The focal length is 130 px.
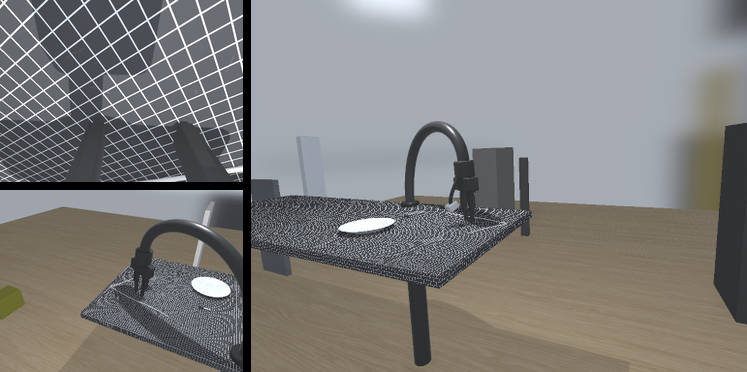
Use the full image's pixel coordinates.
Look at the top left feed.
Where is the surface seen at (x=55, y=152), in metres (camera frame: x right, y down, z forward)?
(-0.048, 0.045, 0.097)

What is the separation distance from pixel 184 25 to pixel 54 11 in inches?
2.01

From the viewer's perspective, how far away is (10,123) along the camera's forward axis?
0.277 feet

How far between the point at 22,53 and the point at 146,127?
74 mm

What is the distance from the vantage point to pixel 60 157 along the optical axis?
0.327 feet

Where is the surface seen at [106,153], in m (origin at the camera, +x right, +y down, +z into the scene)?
(-0.011, 0.045, 0.094)

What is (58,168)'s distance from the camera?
0.351 feet

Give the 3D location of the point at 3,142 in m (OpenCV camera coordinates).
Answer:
(-0.084, 0.037, 0.095)

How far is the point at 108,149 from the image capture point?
9.2 centimetres

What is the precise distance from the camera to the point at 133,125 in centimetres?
8.0

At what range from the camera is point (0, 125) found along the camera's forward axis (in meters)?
0.086

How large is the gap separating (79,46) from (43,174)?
116 millimetres

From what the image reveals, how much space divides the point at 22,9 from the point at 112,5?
3.6 cm

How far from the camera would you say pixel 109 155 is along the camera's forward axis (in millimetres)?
95

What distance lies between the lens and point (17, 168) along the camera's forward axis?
11.1 centimetres

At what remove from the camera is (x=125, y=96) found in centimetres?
7.0
